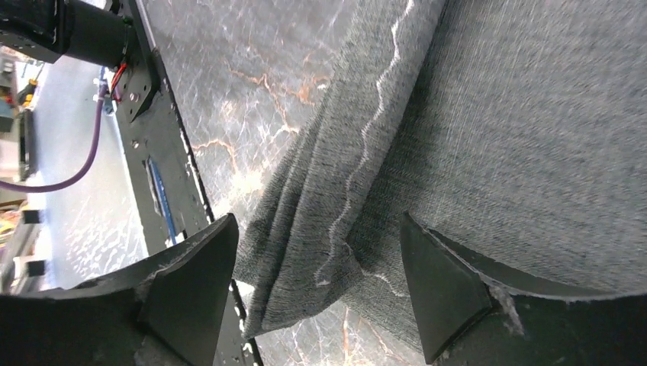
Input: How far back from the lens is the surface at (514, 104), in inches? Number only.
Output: 5.8
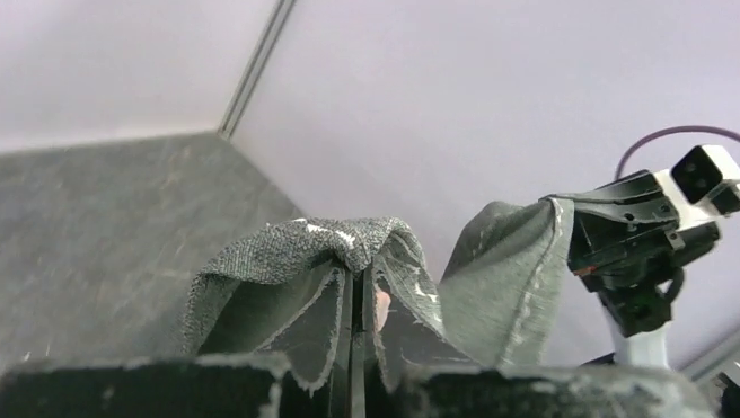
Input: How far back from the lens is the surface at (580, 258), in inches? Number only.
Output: 17.3
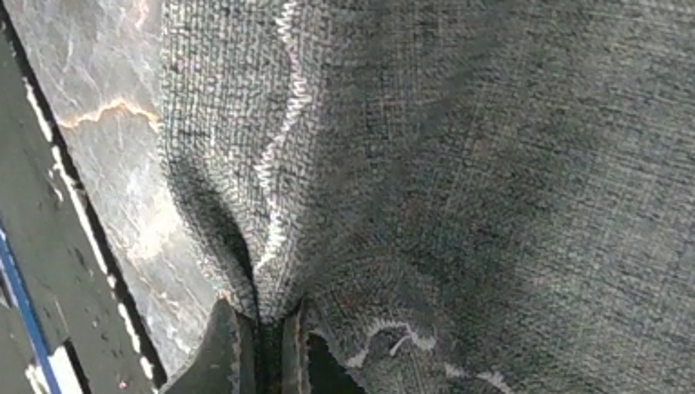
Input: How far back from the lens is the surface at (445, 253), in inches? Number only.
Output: 6.2
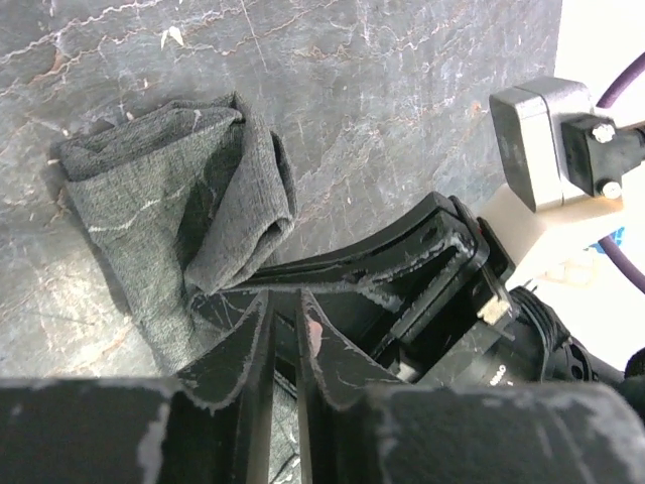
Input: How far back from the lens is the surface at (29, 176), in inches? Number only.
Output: 6.0
